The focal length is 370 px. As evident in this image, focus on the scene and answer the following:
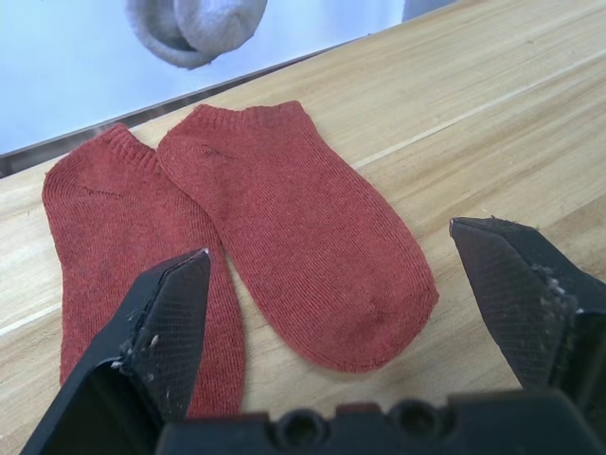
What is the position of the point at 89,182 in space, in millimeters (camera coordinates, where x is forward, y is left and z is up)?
(196, 113, 22)

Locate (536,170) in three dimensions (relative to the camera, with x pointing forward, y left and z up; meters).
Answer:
(0.219, -0.139, 0.032)

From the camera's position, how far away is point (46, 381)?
0.15m

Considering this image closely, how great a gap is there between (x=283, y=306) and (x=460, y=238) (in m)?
0.08

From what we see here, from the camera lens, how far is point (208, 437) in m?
0.05

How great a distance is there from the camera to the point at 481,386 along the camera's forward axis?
0.15 meters

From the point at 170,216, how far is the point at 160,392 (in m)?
0.13

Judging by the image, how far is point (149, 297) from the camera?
0.07 metres

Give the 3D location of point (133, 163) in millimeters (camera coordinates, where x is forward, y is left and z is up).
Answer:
(203, 92, 33)

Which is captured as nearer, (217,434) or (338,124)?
(217,434)

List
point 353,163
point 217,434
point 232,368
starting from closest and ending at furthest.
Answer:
point 217,434 → point 232,368 → point 353,163

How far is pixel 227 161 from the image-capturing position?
0.675 feet

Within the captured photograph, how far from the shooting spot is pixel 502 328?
8.4 cm

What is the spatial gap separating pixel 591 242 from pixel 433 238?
0.274 feet

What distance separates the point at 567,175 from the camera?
216 millimetres

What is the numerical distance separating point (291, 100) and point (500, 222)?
0.635ft

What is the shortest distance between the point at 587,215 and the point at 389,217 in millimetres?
115

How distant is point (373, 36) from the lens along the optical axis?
30.0 cm

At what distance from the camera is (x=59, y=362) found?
0.503 feet

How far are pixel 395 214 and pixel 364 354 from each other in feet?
0.23

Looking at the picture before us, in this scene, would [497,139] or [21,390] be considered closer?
[21,390]

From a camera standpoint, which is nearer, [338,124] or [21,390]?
[21,390]

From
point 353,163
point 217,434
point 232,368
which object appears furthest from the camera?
point 353,163
